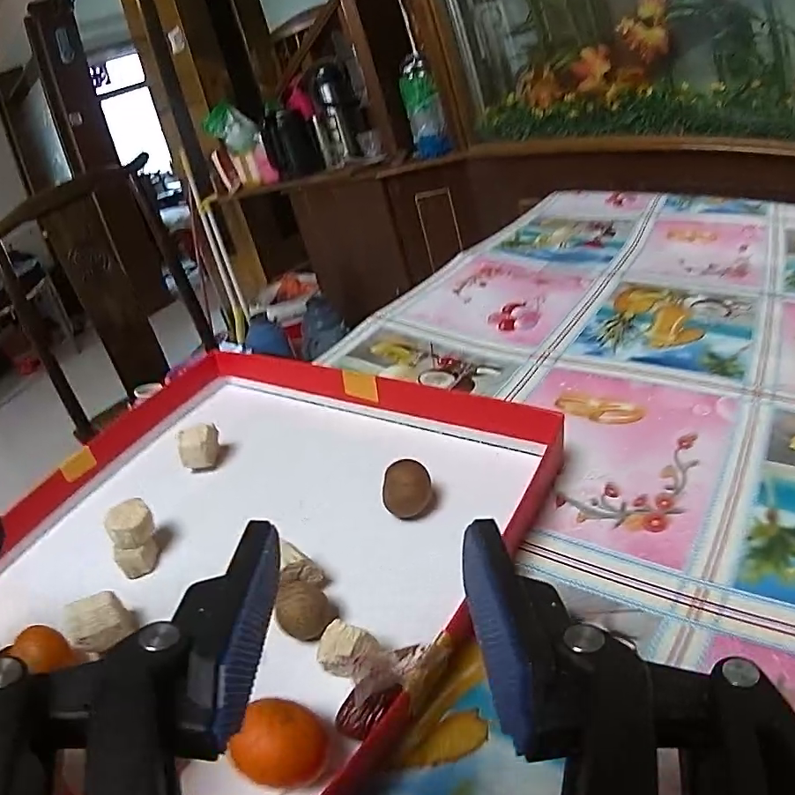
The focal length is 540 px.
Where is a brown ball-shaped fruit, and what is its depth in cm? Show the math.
Location: (405, 480)
Opposite edges: (407, 459), (407, 519)
Span in the image = 519 - 459 = 60 px
Actual span: about 2.7 cm
Depth = focal length * actual span / span in the image = 540 * 2.7 / 60 = 24.3 cm
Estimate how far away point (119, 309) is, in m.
1.088
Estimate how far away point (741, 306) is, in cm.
33.2
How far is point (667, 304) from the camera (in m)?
0.364
